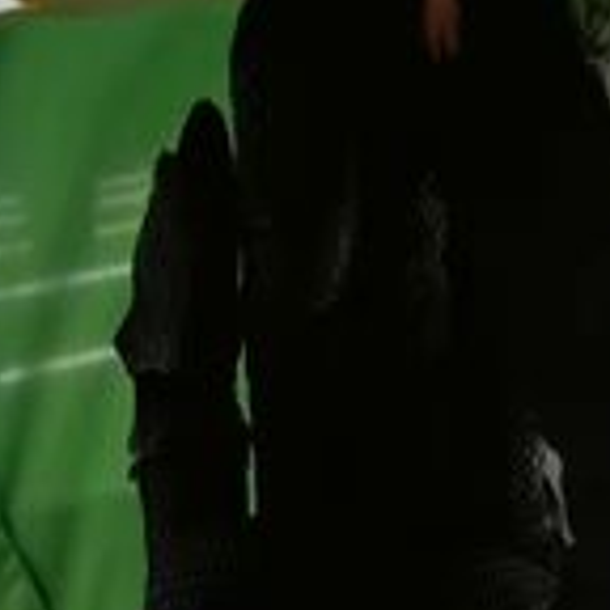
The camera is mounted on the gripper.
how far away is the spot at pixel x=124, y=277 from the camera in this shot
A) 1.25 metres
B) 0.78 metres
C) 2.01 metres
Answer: A
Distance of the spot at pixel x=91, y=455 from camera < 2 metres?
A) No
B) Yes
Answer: B
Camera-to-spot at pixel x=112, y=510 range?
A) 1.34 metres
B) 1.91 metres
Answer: A
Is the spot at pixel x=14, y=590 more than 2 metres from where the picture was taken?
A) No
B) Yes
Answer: A
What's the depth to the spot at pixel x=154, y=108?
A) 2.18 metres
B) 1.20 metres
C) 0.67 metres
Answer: B
